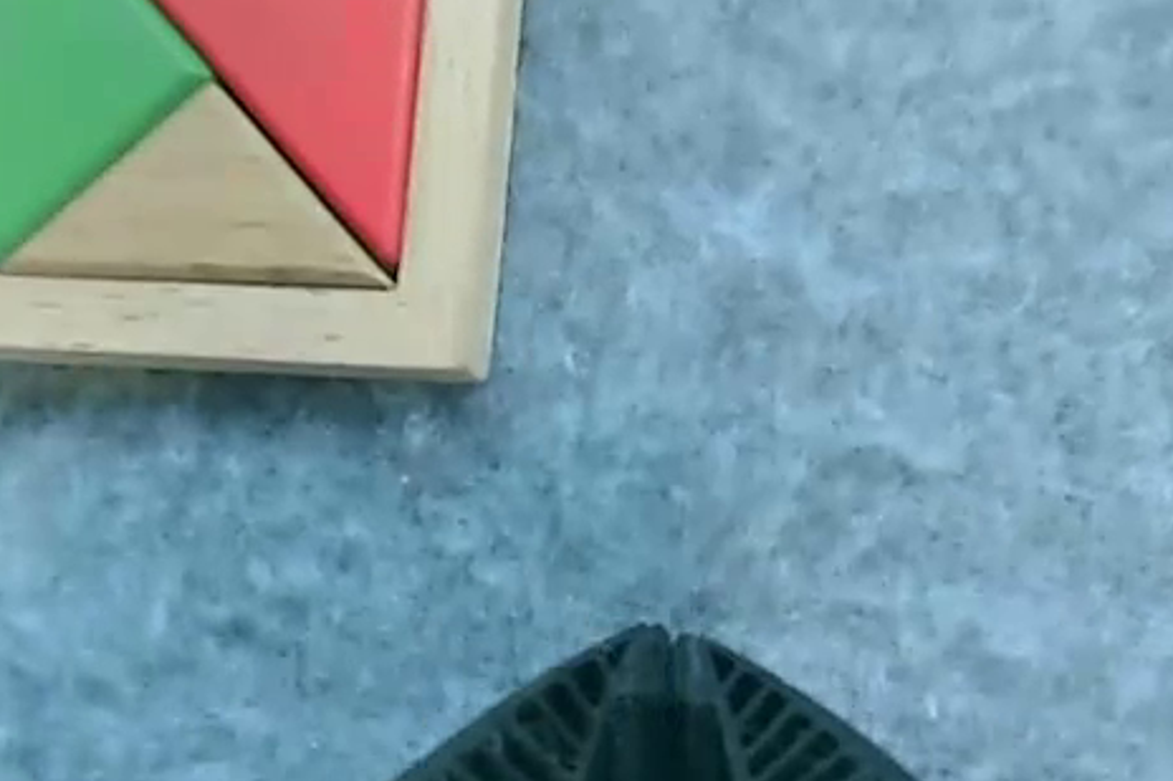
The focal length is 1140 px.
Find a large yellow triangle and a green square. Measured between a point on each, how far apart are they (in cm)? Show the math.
Large yellow triangle: pixel (200, 203), depth ≈ 13.5 cm
Green square: pixel (44, 64), depth ≈ 13.8 cm
Offset across the image ≈ 2.6 cm
Depth offset = 13.8 - 13.5 = 0.3 cm
Straight-line distance = √(offset across the image² + depth offset²) = √(2.6² + 0.3²) = 2.6 cm
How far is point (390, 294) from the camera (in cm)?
13.3
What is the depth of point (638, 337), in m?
0.14
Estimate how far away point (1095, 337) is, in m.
0.14
